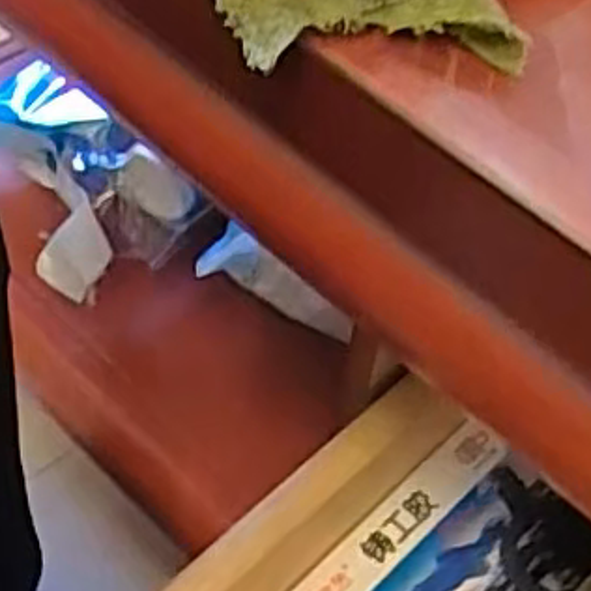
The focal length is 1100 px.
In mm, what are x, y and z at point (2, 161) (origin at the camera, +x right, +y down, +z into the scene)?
(-180, -82, 670)

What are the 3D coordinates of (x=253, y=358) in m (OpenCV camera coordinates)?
(-0.025, 0.036, 0.643)

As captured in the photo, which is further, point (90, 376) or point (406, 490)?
point (90, 376)

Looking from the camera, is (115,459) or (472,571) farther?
(115,459)

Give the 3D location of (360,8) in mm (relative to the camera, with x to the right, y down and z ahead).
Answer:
(17, -75, 287)

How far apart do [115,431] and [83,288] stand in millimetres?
84

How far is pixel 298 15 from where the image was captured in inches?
11.19

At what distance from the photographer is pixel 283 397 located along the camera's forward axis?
630 millimetres

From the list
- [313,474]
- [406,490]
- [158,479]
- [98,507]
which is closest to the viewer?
[313,474]

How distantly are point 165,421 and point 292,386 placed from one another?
0.075m

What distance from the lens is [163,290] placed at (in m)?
0.647

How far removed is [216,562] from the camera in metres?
0.395

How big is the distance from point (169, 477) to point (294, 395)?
84mm

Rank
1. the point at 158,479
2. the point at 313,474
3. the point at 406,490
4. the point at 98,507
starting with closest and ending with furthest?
1. the point at 313,474
2. the point at 406,490
3. the point at 158,479
4. the point at 98,507

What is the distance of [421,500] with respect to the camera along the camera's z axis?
0.477 m

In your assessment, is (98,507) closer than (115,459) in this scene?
No

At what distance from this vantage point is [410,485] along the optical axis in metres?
0.483

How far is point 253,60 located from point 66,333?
1.252 ft

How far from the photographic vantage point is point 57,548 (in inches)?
29.10

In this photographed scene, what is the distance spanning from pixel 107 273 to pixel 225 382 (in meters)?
0.093

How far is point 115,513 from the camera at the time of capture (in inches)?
28.91

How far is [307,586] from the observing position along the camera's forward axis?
45.3 cm
